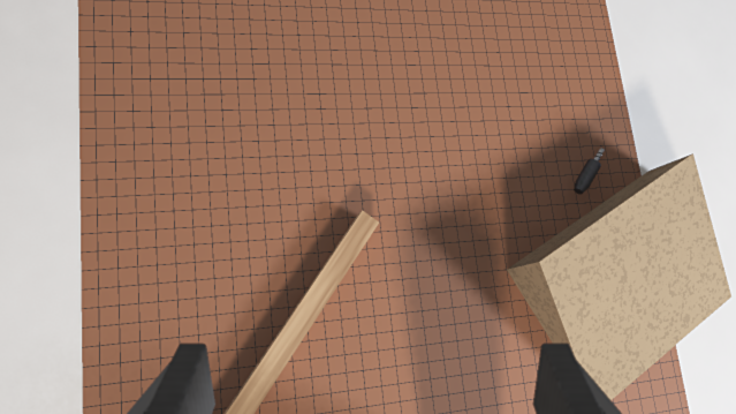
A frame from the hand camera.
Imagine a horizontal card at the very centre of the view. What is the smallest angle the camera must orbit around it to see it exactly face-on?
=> 19°
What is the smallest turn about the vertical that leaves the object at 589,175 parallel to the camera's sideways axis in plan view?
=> 56°
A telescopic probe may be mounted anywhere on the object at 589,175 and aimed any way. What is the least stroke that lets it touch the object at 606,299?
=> 1.4 cm
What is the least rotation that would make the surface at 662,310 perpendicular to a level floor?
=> 69°
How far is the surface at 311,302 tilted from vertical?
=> 89°
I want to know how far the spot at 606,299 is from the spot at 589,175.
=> 9.0 cm
